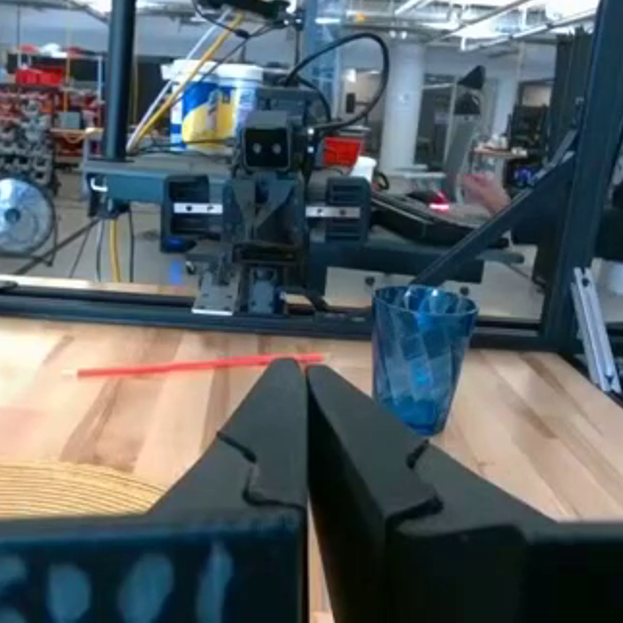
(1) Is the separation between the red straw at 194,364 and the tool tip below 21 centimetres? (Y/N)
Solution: N
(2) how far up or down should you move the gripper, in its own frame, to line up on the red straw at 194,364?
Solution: 17.6 centimetres down
